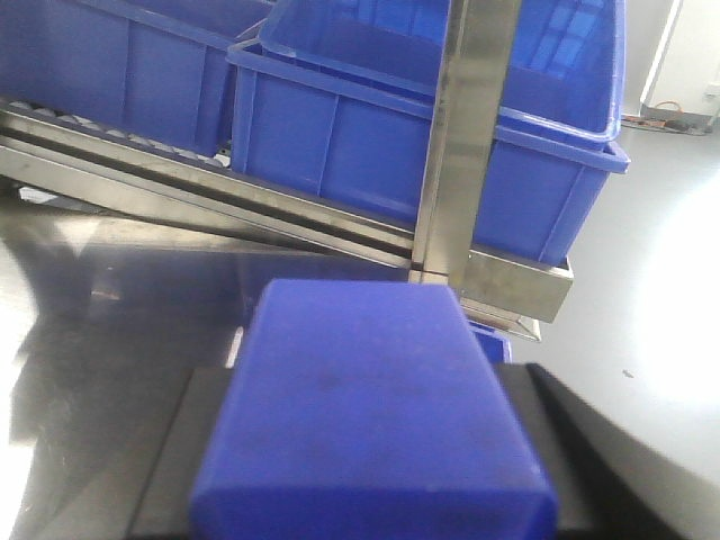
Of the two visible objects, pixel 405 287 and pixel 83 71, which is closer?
pixel 405 287

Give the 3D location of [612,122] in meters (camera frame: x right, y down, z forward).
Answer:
(0.274, -0.142, 0.607)

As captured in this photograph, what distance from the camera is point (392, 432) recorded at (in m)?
0.075

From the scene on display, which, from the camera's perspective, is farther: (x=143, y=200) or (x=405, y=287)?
(x=143, y=200)

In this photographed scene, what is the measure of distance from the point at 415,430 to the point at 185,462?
0.112ft

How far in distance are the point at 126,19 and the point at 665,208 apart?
2.761 m

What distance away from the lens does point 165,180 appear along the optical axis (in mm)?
684

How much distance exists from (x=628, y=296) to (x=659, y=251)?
470mm

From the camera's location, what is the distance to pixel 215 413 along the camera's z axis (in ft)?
0.292

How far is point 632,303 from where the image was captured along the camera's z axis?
1.977 meters

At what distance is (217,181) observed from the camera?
2.215 ft

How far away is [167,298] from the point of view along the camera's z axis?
529 mm

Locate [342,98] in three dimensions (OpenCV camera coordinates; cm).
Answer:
(-1.9, -17.3, 62.3)

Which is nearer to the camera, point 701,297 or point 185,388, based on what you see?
point 185,388

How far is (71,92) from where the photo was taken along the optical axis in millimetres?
729

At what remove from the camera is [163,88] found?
71.6cm

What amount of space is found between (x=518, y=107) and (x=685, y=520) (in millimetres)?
816

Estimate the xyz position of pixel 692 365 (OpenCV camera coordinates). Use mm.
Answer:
(1008, 341, 1696)

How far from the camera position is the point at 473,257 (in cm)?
65.3

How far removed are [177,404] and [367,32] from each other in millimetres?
844

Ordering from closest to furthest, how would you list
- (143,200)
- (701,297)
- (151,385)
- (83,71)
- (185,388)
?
(185,388) < (151,385) < (143,200) < (83,71) < (701,297)

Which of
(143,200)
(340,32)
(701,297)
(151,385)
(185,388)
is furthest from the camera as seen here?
(701,297)

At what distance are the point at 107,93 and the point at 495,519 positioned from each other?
780 millimetres
